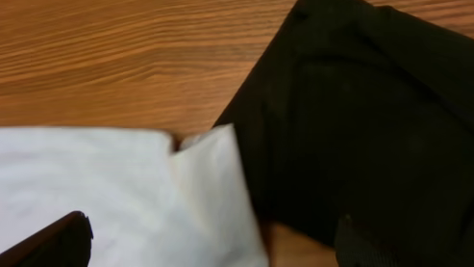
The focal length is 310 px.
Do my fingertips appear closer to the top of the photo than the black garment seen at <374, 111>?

Nope.

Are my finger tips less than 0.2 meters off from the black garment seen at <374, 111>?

Yep.

